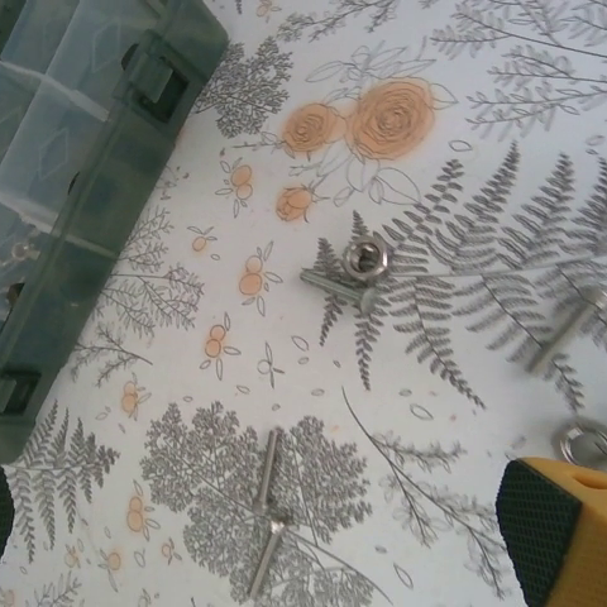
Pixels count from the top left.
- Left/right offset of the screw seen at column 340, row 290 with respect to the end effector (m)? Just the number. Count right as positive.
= 0.037
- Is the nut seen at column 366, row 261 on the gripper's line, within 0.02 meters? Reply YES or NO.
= NO
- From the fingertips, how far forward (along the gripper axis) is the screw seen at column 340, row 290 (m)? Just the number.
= 0.125
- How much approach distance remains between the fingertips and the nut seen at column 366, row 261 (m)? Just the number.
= 0.132
